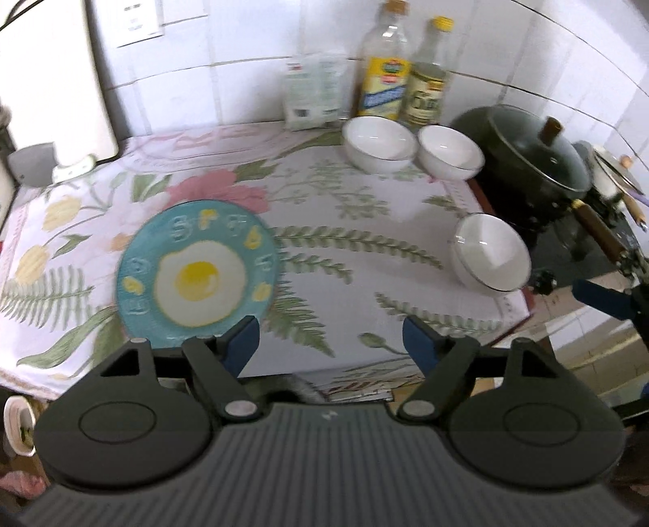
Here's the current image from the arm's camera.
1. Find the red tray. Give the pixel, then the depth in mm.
I don't see a red tray.
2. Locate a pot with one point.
x=536, y=154
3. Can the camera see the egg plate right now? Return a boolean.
true
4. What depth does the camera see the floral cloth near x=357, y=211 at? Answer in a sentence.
The photo places the floral cloth near x=357, y=211 at a depth of 442 mm.
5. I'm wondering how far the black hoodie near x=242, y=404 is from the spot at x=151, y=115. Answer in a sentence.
This image doesn't seem to have a black hoodie in it.
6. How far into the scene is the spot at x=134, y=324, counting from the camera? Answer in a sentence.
Along the camera's viewing axis, the spot at x=134, y=324 is 278 mm out.
